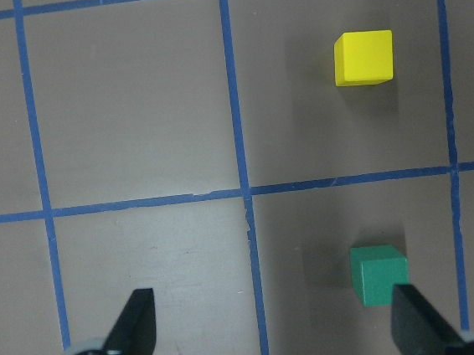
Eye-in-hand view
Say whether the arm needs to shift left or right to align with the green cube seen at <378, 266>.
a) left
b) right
b
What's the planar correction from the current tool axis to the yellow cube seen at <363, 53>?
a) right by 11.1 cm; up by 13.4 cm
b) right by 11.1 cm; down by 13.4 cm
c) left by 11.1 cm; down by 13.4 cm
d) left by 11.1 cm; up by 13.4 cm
a
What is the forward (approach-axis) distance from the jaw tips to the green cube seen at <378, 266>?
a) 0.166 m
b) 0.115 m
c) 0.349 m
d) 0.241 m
d
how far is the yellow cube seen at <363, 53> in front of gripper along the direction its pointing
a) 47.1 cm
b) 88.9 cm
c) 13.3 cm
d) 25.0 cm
d
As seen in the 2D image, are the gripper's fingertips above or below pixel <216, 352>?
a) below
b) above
b
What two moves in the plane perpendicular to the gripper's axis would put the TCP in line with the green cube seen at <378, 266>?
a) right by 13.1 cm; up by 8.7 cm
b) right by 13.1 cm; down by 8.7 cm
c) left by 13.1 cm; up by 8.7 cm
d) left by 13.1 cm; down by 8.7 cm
b
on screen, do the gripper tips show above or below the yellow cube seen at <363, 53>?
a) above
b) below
b
